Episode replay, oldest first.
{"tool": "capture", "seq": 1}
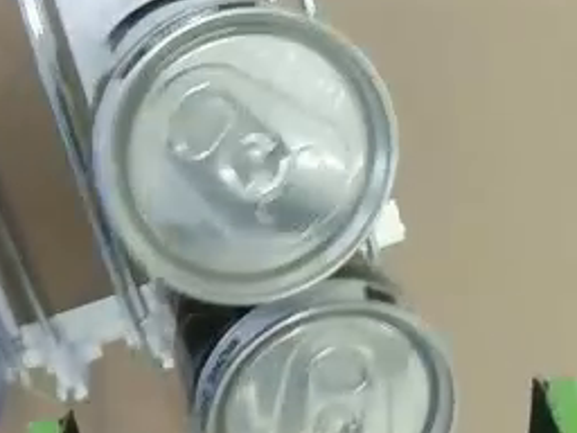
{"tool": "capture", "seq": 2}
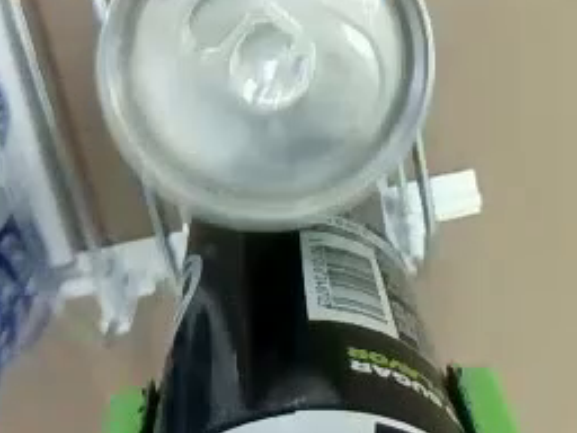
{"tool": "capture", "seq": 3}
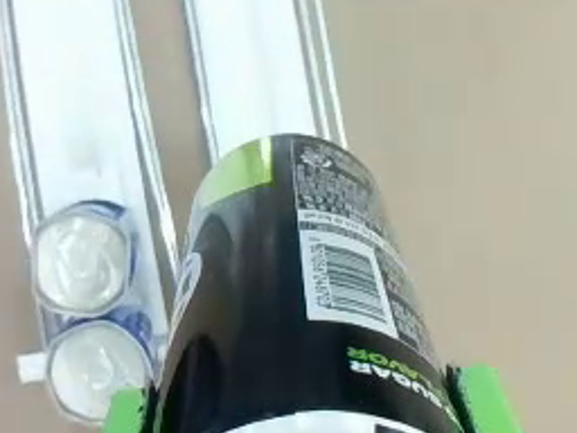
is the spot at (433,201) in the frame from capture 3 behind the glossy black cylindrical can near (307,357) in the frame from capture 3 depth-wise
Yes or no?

yes

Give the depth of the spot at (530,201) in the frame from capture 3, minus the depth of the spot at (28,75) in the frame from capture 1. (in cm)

28.7

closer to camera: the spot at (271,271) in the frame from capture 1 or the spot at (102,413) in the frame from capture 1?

spot at (271,271) in the frame from capture 1

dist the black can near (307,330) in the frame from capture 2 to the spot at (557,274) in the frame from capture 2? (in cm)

21.3

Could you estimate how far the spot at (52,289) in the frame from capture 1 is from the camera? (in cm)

29.1

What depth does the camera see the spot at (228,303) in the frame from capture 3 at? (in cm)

14.1

